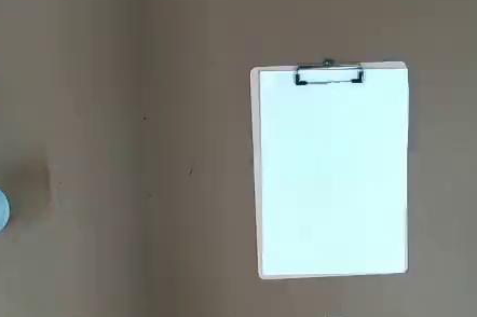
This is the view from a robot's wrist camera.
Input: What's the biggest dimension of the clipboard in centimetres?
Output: 31.4 centimeters.
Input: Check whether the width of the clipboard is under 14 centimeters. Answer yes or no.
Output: No.
